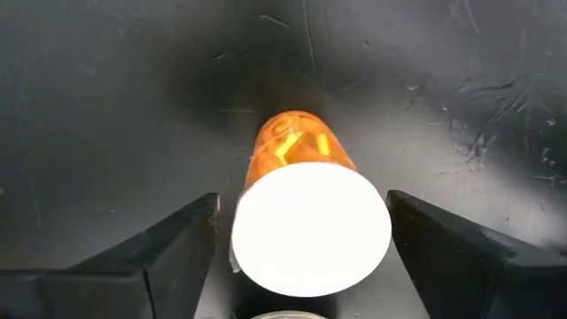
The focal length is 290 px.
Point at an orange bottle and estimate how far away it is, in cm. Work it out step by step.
Position in the image: (301, 204)
Endpoints: (245, 188), (391, 231)
Size in pixels = √((391 - 245)² + (231 - 188)²) = 152 px
Actual size ≈ 4.6 cm
Distance from the camera = focal length × actual size / size in pixels = 290 × 4.6 / 152 = 8.8 cm
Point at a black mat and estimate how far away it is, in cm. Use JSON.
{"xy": [105, 105], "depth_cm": 12.8}
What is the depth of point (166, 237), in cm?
7.1
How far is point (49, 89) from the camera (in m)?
0.123
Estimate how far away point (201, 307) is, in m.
0.192
